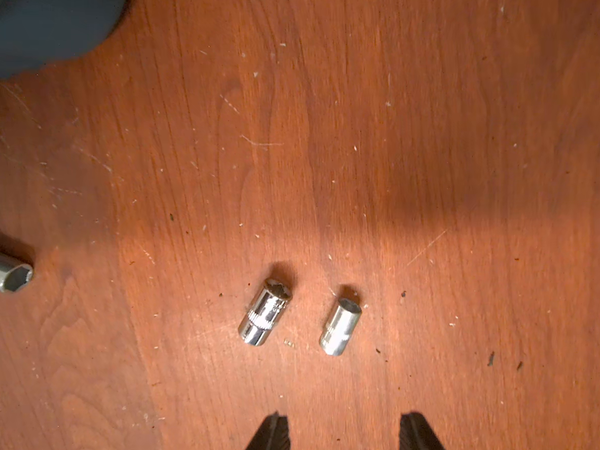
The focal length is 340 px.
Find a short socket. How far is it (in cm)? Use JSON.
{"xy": [347, 311], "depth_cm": 16.6}
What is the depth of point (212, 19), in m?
0.153
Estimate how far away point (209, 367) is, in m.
0.192
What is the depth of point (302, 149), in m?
0.162
